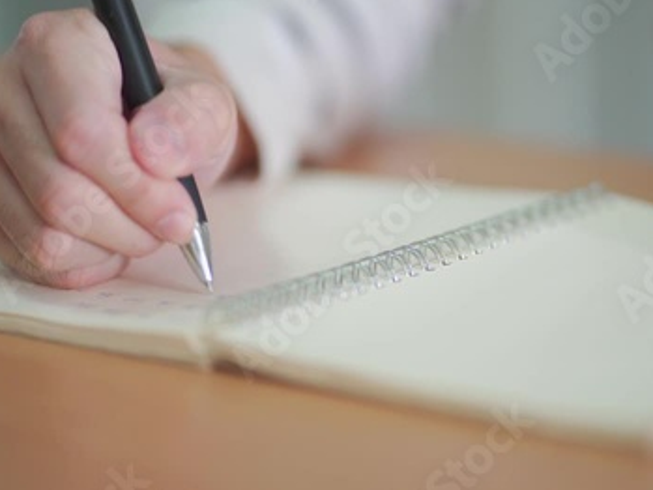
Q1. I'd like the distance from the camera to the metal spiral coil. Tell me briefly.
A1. Looks like 71.6 centimetres.

